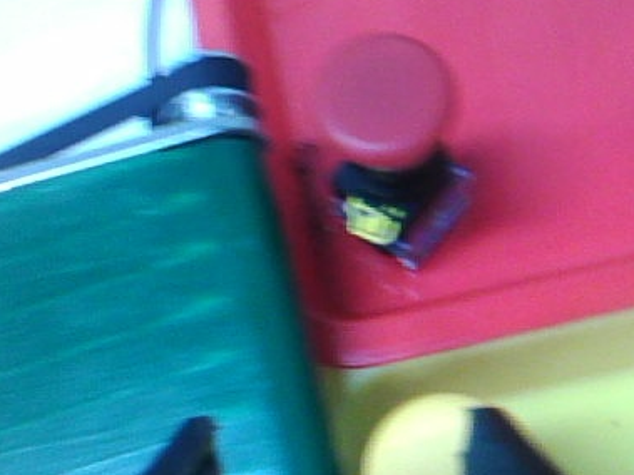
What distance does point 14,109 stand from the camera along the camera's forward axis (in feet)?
1.080

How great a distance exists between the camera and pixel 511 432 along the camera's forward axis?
10.3 centimetres

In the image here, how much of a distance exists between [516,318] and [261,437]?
0.085 metres

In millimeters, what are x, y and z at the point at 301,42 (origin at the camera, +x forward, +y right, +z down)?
(319, -6, -75)

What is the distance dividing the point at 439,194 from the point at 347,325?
0.050m

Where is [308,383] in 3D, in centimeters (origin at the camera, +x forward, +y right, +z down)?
(20.1, -0.2, 3.6)

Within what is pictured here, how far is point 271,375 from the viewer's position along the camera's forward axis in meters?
0.200

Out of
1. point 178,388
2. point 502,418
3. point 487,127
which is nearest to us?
point 502,418

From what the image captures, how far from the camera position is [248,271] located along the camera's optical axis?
21.1cm

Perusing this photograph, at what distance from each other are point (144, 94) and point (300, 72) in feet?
0.293

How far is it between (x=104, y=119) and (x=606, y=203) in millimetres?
165

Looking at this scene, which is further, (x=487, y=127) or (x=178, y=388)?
(x=487, y=127)

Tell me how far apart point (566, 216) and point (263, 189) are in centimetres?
11.3

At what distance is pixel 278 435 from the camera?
0.636ft

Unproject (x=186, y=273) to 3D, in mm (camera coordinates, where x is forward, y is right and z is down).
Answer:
(212, -33, 9)

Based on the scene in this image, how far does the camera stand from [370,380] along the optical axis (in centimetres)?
23.6

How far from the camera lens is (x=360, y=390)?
235 millimetres

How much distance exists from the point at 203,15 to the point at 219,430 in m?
0.214

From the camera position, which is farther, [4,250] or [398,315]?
[398,315]

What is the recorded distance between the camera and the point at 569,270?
26.8cm

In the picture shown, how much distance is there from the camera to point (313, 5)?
0.326 m

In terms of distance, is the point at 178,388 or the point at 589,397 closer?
the point at 178,388

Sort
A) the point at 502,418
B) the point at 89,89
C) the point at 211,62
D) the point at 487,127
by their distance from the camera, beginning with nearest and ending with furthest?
the point at 502,418 → the point at 211,62 → the point at 487,127 → the point at 89,89
